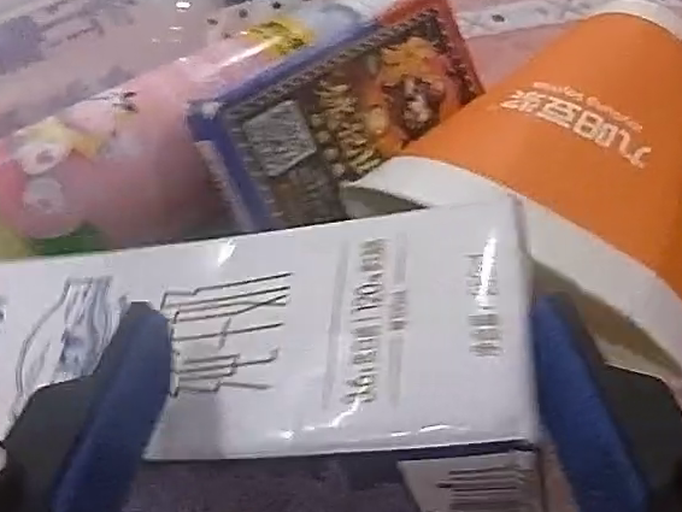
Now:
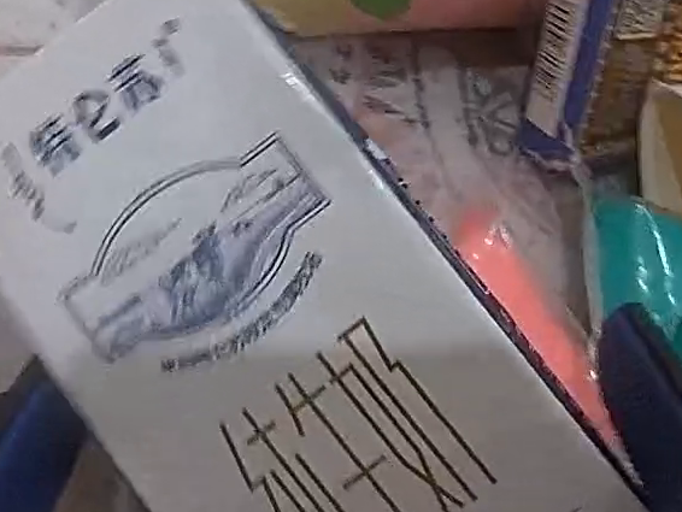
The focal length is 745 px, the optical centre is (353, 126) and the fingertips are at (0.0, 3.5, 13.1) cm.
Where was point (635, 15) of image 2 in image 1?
[277, 148]
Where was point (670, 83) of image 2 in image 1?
[359, 177]
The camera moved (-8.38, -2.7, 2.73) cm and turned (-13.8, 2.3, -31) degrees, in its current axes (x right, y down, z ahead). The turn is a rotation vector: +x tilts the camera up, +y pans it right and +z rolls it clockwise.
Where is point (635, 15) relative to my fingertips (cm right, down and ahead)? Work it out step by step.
Match in image 1: (277, 148)
Lens distortion: significant, but it mostly cancels in the depth
With the camera's turn undone = (277, 148) rotated by (13.8, -2.3, 31) degrees = (294, -78)
Disparity in x = 294 - 635 = -341 px
Pixels from centre = 294 - 353 = -59 px
Depth = (focal length * move right - pixels from centre * move ahead) / disparity = (745 * (-8.38) - (-59) * 2.73) / (-341) = (-6243.1 - (-161.07)) / (-341) = -6082.03 / (-341) = 17.8 cm
Right of the camera ≈ 7.1 cm
Down from the camera ≈ -2.8 cm
From the fingertips = (right, down, depth) - fingertips = (7.1, -2.8, 17.8) - (0.0, 3.5, 13.1) = (7.1, -6.3, 4.7) cm
Between the fingers? no
